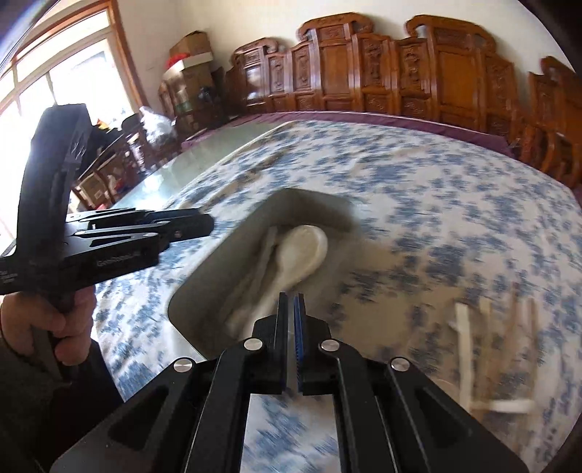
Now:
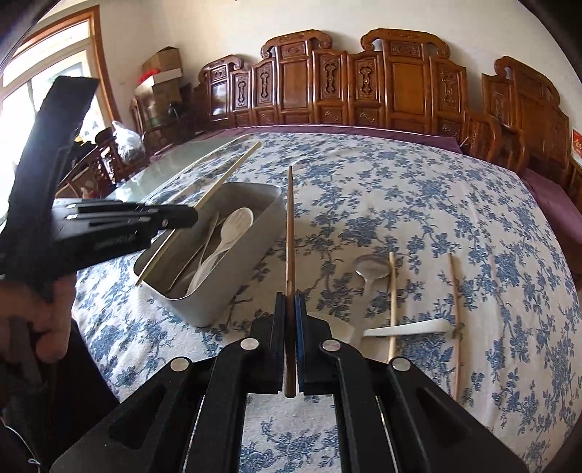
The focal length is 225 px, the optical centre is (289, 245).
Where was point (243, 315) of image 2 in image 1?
hidden
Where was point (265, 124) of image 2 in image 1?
[305, 109]
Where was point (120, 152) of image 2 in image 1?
[150, 138]
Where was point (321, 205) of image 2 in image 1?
[398, 223]
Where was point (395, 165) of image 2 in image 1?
[465, 172]
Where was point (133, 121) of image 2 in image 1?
[162, 106]
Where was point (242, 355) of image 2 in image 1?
on the gripper
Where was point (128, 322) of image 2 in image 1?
[162, 363]
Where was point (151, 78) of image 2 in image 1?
[180, 63]
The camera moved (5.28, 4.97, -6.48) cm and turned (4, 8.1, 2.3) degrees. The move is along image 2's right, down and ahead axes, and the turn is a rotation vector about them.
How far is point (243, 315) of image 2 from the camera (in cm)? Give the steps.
Same point in image 1: hidden, so can't triangulate
Depth ≈ 22.5 cm
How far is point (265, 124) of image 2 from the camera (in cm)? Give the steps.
Same point in image 1: (305, 109)
Lens distortion: too large to triangulate
Depth ≈ 142.7 cm
